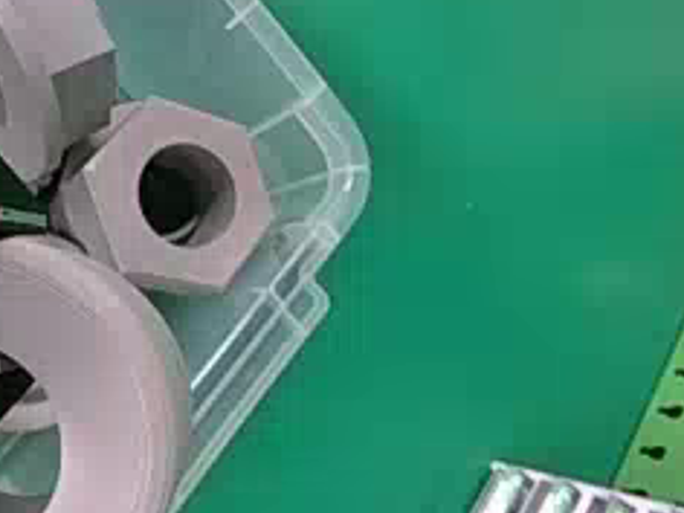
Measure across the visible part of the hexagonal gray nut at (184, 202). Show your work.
Actual size ≈ 8.7 cm
Edges: (101, 148), (254, 247)
Size in the image = √((254 − 101)² + (247 − 148)²) = 182 px
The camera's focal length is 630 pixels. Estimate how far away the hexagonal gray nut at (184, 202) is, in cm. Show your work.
Depth = focal length × actual size ÷ size in the image = 630 × 8.7 ÷ 182 = 30.1 cm
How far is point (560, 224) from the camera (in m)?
0.600
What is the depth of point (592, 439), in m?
0.608
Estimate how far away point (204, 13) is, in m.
0.291
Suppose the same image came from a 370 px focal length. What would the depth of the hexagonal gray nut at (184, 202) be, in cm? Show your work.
Depth = focal length × actual size ÷ size in the image = 370 × 8.7 ÷ 182 = 17.7 cm
